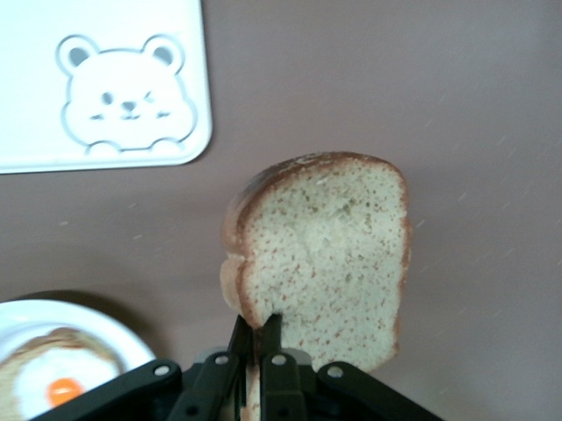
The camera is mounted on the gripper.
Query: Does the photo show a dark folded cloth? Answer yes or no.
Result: no
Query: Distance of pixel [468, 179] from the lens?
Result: It's roughly 372 mm from the lens.
